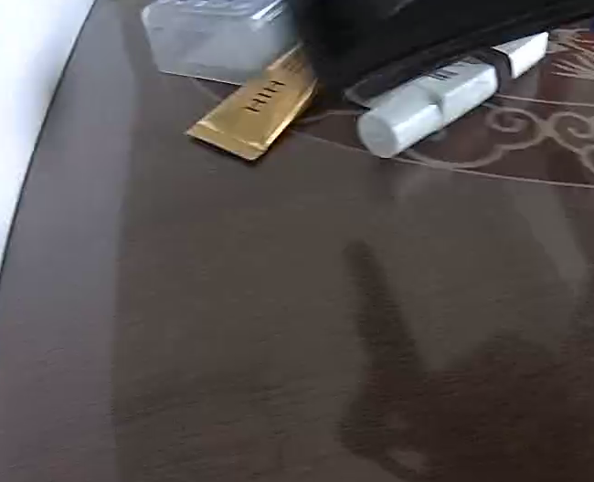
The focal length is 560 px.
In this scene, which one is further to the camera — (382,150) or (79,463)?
(382,150)

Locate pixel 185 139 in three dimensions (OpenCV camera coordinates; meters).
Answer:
(-0.043, -0.040, 0.212)

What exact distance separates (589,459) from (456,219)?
0.270ft

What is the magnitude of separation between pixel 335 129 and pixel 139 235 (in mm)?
79

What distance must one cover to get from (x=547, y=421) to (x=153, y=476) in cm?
9.6

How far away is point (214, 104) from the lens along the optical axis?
0.742 ft

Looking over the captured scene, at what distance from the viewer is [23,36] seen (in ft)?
0.724

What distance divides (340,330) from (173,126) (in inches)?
4.68

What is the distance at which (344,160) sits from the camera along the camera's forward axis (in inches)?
7.54

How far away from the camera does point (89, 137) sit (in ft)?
0.736

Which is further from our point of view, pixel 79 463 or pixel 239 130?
pixel 239 130

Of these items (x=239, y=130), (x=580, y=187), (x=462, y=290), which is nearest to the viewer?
(x=462, y=290)

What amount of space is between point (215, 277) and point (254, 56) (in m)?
0.106

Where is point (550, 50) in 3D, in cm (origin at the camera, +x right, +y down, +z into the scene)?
(11.5, -9.5, 23.8)

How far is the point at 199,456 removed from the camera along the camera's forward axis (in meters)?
0.126

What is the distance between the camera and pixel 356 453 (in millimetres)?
122

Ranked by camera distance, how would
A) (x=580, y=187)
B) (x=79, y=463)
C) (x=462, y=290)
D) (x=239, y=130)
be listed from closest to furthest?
(x=79, y=463) → (x=462, y=290) → (x=580, y=187) → (x=239, y=130)

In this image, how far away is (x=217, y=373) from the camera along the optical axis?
0.462 feet

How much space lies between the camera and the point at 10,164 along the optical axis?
0.199 m

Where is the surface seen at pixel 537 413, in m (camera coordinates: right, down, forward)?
(0.058, 0.041, 0.122)

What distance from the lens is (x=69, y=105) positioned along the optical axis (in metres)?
0.247

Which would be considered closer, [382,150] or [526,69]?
[382,150]
